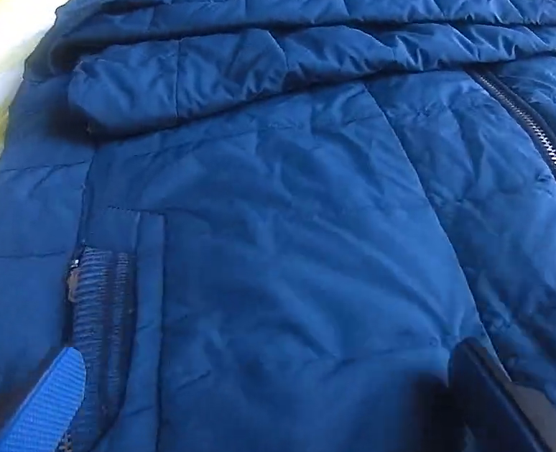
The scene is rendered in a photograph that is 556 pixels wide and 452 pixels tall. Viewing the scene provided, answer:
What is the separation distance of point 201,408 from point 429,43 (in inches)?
7.53

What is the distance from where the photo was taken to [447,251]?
0.135 m

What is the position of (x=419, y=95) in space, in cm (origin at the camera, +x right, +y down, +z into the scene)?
(6.6, -6.1, 19.5)

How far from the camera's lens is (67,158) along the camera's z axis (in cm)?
19.2

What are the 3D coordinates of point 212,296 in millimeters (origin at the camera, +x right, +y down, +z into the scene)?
(-20, 22, 134)

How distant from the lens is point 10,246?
0.161 m

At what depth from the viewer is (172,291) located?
0.138 metres

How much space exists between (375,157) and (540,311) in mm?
85

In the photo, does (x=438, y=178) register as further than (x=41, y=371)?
Yes

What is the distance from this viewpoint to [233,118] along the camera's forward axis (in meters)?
0.194

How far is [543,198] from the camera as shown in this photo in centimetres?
14.6

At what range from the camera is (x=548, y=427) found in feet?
0.224

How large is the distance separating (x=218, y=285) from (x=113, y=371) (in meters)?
0.042

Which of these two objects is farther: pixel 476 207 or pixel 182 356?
pixel 476 207

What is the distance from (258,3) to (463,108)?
11.7cm

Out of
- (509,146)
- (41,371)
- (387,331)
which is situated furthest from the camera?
(509,146)

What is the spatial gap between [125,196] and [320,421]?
115mm

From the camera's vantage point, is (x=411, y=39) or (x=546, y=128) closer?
(x=546, y=128)

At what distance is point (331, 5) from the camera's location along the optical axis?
0.690ft

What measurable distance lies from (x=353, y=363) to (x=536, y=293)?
6.3 cm

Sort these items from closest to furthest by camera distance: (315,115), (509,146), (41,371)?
(41,371), (509,146), (315,115)

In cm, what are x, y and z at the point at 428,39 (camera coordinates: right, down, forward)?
(7.6, -9.3, 20.0)

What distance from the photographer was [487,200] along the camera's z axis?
0.486ft
